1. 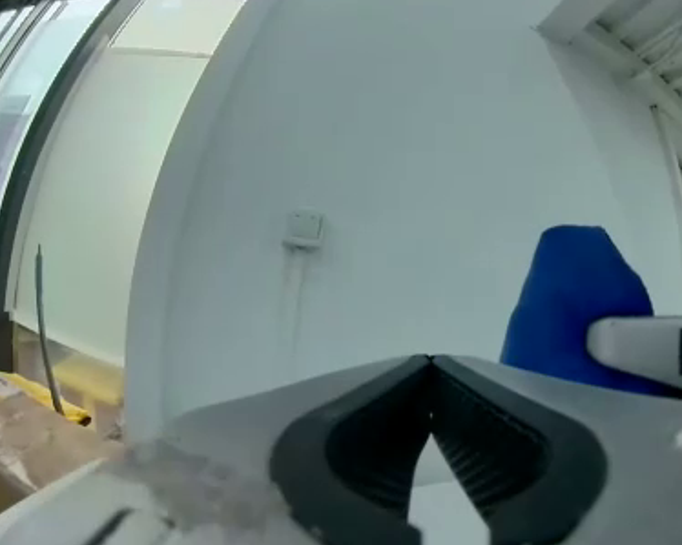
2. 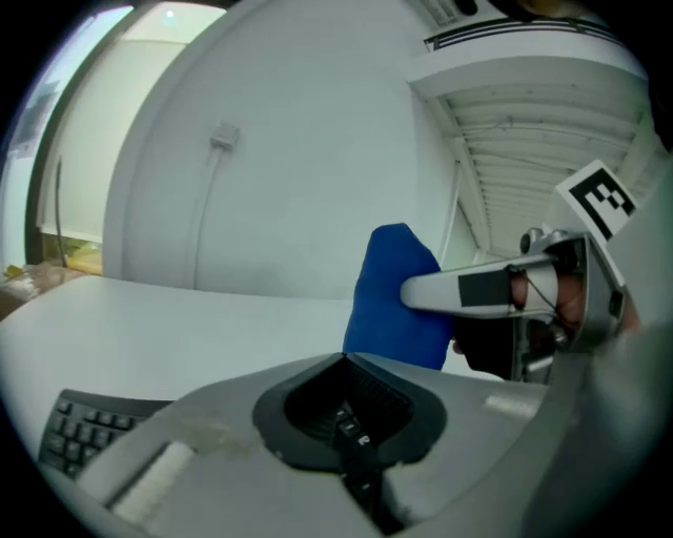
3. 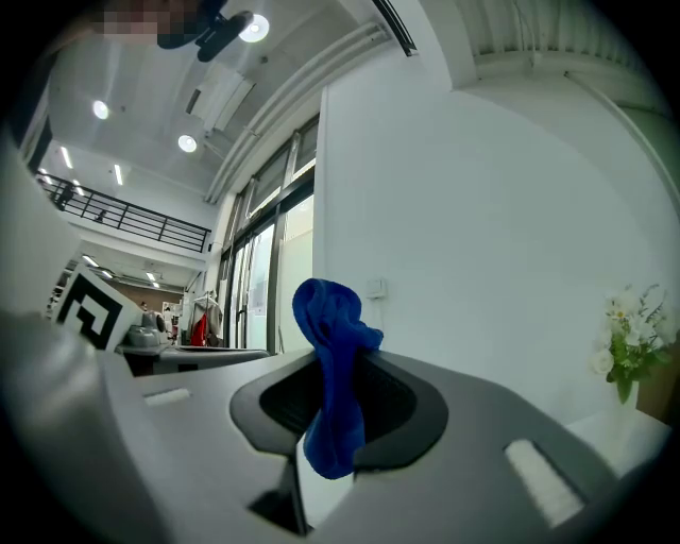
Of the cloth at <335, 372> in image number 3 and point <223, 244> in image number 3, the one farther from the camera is point <223, 244> in image number 3.
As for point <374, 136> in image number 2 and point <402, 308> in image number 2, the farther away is point <374, 136> in image number 2.
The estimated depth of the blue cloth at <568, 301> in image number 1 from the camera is 11 centimetres.
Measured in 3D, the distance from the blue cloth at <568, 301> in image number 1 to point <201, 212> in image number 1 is 67 centimetres.
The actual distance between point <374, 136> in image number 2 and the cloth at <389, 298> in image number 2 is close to 96 centimetres.
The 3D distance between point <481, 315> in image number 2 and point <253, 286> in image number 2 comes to 65 centimetres.
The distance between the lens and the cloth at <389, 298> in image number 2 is 12 centimetres.
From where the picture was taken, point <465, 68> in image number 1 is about 67 centimetres away.
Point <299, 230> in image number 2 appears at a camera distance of 62 centimetres.
